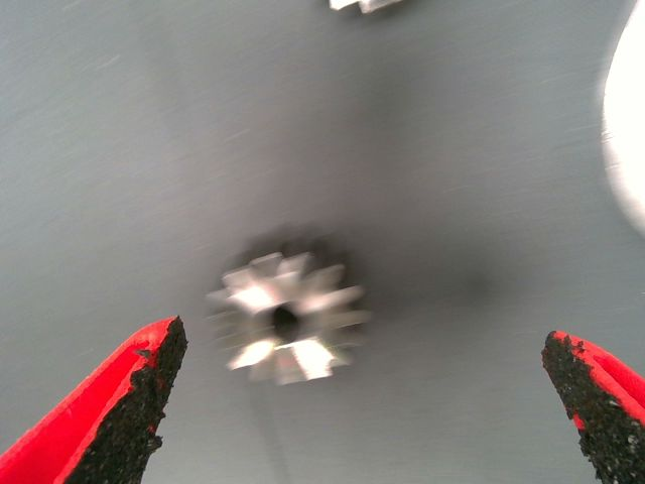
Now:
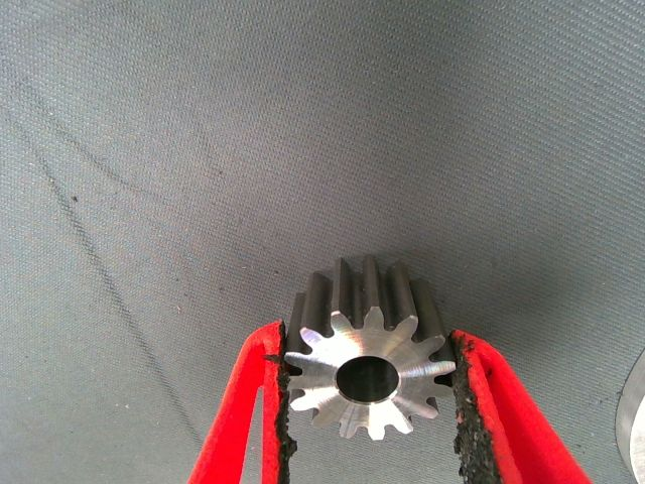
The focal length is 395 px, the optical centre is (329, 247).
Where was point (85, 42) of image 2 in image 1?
out of view
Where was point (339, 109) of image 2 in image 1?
out of view
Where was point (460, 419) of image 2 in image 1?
on the gripper
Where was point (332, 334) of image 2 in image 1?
moved
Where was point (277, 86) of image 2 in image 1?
out of view
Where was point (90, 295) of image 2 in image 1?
out of view
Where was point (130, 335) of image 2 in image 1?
out of view
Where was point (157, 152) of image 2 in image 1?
out of view
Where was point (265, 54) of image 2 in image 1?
out of view
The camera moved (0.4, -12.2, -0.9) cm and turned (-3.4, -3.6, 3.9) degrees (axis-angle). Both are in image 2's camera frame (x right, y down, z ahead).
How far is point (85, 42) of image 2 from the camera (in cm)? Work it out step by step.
In image 1: out of view, so can't triangulate
Depth ≈ 8.8 cm
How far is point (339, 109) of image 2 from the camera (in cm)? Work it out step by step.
In image 1: out of view, so can't triangulate
Depth ≈ 9.2 cm
